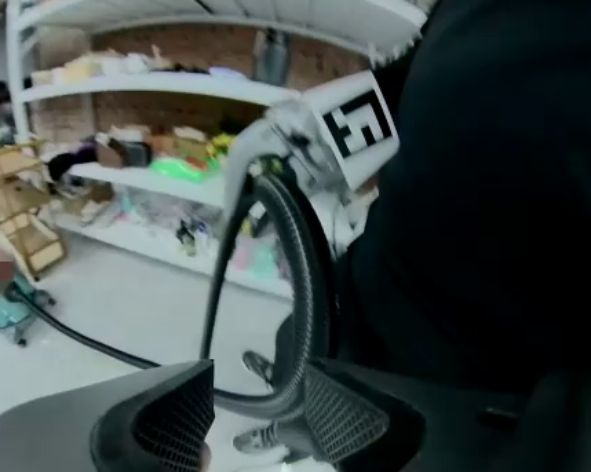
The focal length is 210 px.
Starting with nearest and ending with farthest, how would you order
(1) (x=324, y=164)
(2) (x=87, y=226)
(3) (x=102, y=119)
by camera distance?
(1) (x=324, y=164), (2) (x=87, y=226), (3) (x=102, y=119)

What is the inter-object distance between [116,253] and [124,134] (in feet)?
2.647

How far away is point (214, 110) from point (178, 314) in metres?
1.295

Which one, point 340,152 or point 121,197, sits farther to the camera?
point 121,197

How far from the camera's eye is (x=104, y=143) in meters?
0.704

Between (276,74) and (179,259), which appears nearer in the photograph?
(276,74)

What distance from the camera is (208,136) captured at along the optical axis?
1.231 metres

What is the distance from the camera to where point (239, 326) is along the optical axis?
1014 mm

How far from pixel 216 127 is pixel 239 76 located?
0.751 m

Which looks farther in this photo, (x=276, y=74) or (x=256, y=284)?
(x=256, y=284)

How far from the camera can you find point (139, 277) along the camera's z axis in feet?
3.366

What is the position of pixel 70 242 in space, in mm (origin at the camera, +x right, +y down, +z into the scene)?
(-1589, 3, 988)

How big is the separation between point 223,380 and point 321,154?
97.4 cm

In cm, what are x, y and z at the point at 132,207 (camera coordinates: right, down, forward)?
(-106.5, -22.0, 113.6)

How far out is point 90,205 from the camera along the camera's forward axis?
0.983 meters

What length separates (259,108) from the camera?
1232 mm

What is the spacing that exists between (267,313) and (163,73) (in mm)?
1242

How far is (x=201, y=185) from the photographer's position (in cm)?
88.6

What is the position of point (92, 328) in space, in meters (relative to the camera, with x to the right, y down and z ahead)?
(-0.993, 0.444, 0.678)

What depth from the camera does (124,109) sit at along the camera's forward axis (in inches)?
44.68

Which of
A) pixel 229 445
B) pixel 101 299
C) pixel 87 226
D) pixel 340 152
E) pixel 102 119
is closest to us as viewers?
pixel 340 152

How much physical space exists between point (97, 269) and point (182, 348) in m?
0.797

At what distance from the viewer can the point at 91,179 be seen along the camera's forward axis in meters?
1.002
